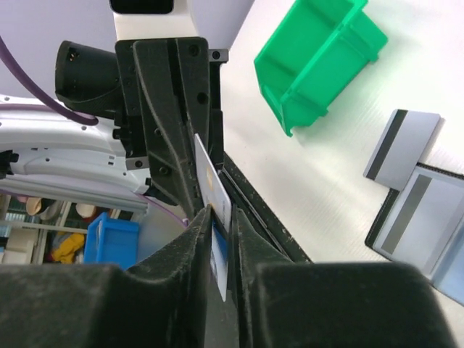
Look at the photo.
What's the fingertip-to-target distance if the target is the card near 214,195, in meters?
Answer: 0.011 meters
